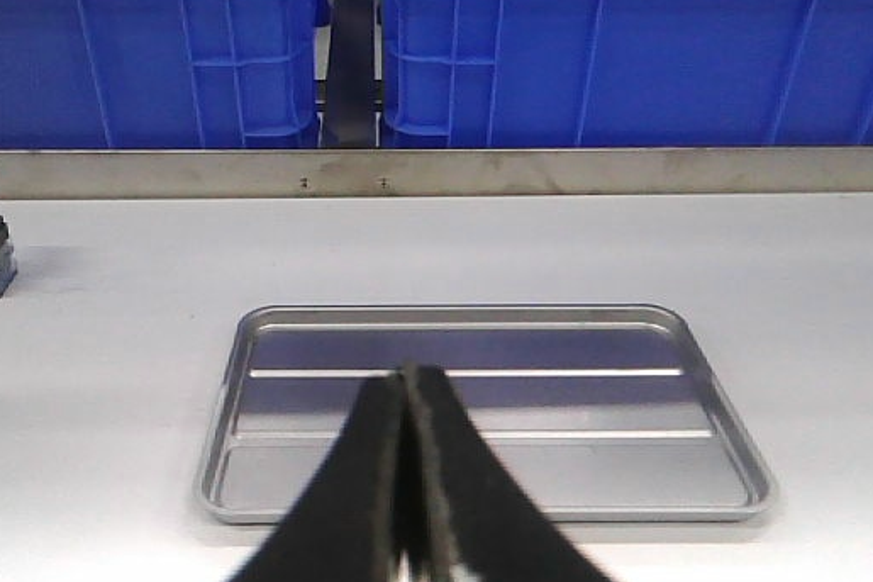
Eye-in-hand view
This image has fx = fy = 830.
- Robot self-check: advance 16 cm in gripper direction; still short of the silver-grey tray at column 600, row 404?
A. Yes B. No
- A
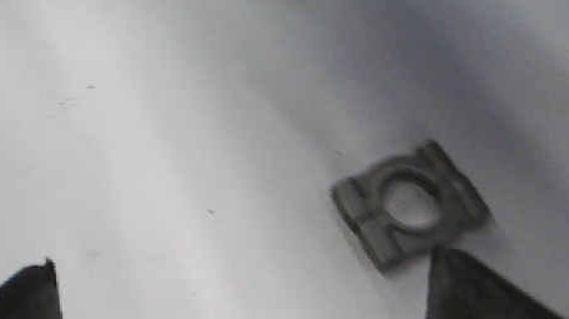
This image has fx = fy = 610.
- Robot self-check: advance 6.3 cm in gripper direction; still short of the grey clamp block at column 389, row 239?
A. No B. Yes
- B
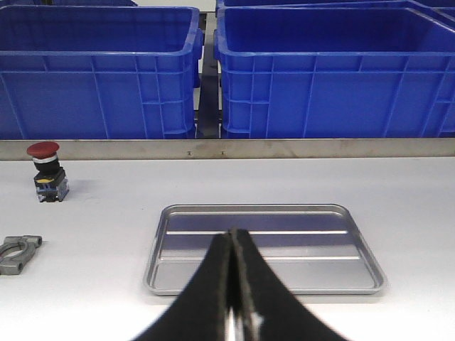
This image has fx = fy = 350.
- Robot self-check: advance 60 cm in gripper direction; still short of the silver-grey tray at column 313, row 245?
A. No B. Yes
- A
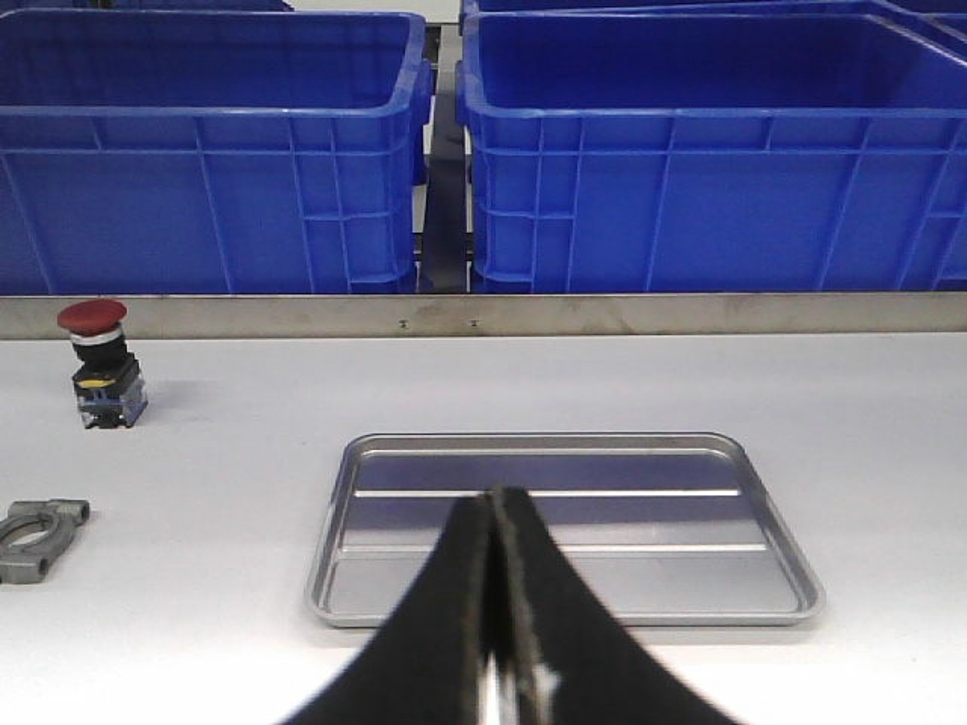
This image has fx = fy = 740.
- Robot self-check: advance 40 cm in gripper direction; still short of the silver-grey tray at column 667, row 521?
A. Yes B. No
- B
